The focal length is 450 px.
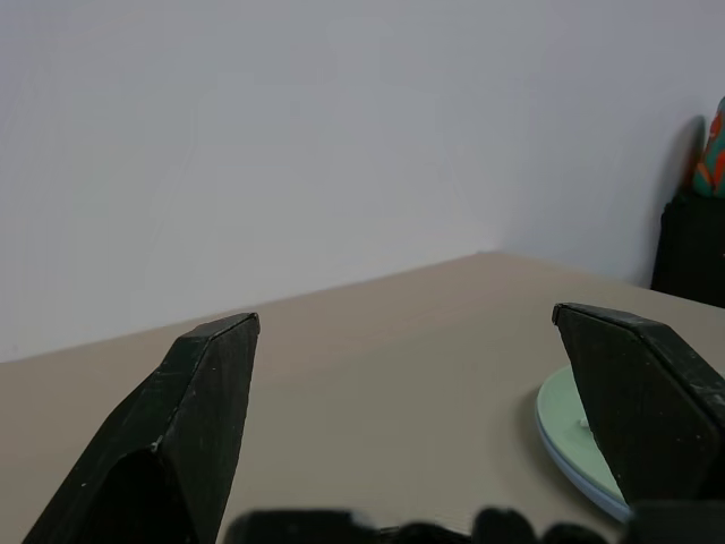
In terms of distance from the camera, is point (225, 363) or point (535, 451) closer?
point (225, 363)

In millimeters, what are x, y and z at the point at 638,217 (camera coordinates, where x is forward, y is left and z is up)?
(1013, -632, 133)

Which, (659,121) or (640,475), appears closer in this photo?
(640,475)

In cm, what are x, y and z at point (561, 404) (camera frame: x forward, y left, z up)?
(34.1, -15.3, -9.9)

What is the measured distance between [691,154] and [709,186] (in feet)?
0.386

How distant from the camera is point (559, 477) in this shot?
0.289 metres

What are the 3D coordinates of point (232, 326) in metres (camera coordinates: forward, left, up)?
(0.091, 0.026, -0.011)

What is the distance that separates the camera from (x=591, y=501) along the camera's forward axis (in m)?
0.270

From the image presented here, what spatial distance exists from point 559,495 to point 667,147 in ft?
3.264

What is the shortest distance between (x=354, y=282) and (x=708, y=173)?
33.36 inches

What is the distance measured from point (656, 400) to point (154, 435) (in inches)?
2.95

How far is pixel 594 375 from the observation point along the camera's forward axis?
89 millimetres

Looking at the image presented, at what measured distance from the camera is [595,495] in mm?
254

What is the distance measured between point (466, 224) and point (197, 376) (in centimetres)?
75.4

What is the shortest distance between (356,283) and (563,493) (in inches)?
17.19

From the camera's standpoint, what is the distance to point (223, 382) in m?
0.081

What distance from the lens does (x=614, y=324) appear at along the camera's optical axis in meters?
0.082

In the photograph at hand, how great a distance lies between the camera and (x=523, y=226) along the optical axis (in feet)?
2.783

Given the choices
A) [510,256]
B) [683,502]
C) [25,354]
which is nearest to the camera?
[683,502]

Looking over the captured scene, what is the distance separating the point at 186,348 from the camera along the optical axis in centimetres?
7.6

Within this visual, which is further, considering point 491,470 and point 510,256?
point 510,256

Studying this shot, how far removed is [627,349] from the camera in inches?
3.06

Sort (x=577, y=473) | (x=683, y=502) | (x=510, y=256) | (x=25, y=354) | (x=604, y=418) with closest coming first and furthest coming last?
(x=683, y=502), (x=604, y=418), (x=577, y=473), (x=25, y=354), (x=510, y=256)
